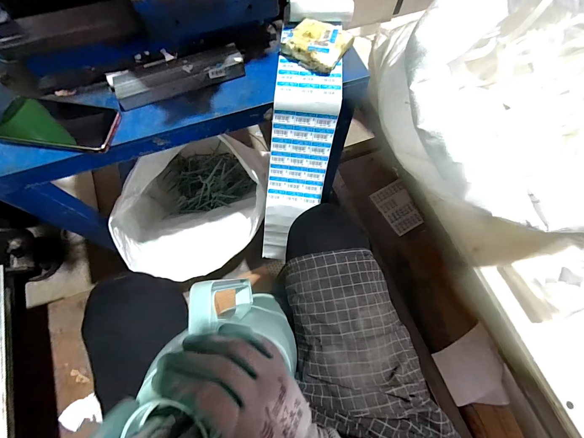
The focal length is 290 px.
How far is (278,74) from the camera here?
1.601ft

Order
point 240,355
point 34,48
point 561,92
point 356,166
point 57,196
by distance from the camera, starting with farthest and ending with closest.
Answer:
point 356,166 → point 57,196 → point 34,48 → point 561,92 → point 240,355

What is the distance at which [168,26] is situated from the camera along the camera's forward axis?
416 millimetres

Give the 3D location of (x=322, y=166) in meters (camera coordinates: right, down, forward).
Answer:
(0.058, -0.102, 0.552)

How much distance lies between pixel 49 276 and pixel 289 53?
1.13 meters

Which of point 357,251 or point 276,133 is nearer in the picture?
point 357,251

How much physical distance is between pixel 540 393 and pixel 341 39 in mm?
614

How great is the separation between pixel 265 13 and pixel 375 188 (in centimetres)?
85.5

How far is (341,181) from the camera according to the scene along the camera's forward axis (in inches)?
39.73

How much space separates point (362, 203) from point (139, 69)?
2.996ft

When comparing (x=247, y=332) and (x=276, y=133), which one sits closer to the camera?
(x=247, y=332)

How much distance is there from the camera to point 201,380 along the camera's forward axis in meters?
0.22

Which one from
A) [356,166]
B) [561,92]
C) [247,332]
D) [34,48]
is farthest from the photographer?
[356,166]

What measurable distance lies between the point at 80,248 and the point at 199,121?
2.935 ft

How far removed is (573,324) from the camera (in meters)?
0.44

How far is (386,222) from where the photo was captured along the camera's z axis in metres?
1.13

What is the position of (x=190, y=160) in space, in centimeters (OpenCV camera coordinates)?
(-40.4, -23.3, 114.3)

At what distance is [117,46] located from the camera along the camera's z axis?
471 millimetres

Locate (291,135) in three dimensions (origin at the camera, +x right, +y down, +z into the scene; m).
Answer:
(0.000, -0.149, 0.513)

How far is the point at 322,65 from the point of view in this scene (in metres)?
0.47

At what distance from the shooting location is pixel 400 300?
0.87 metres

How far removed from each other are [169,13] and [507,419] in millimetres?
981
